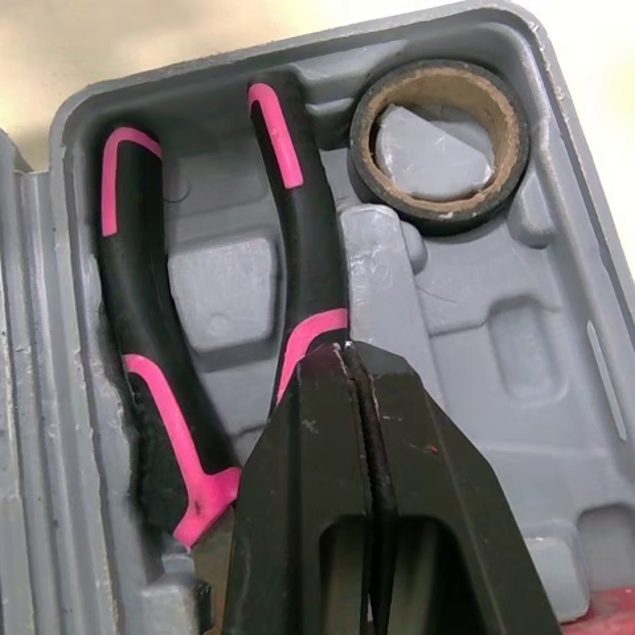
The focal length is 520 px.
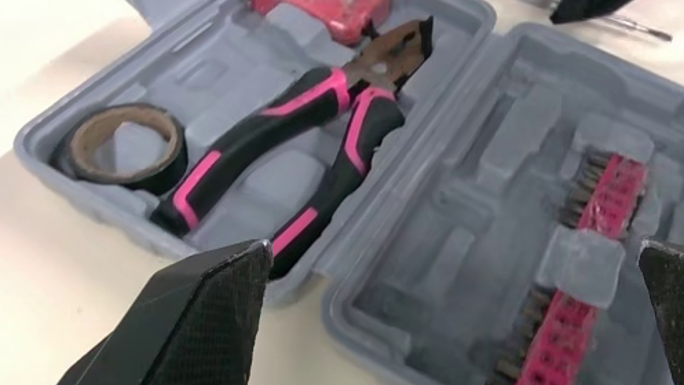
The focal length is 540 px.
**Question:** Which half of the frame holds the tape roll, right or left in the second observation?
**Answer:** left

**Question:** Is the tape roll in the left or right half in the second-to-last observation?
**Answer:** right

